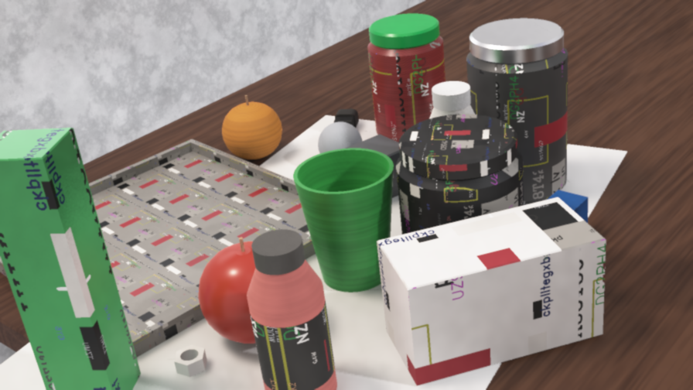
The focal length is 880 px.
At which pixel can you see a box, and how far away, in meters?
(492, 289), 0.538 meters

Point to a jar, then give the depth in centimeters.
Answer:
(404, 70), 83.1 centimeters

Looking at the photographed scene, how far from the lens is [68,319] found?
52.8 centimetres

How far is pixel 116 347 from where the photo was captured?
0.560 metres

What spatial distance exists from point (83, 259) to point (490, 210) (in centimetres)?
26.6

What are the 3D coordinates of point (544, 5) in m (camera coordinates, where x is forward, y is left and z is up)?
(1.234, -0.277, 0.265)

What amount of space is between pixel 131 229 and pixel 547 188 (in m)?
0.362

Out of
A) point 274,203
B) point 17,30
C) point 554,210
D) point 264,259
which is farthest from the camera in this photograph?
point 17,30

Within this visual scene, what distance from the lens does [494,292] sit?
1.772 feet

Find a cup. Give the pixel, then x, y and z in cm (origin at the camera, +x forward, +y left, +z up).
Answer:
(347,213), at (61.5, -0.1, -1.3)

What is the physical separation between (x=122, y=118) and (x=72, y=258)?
0.703 meters

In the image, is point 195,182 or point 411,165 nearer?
point 411,165

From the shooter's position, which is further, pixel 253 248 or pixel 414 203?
pixel 414 203

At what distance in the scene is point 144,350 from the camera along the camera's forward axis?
61.7 cm

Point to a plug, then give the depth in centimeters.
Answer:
(347,117), 91.4 centimeters

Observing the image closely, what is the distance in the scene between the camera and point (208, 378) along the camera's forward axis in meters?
0.586

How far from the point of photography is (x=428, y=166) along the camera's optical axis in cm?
59.1

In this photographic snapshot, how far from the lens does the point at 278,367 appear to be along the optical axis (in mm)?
531

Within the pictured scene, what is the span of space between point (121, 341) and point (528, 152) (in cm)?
35.3

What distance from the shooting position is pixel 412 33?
819mm

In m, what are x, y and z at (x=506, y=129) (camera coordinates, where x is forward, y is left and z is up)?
(0.619, -0.112, 0.046)
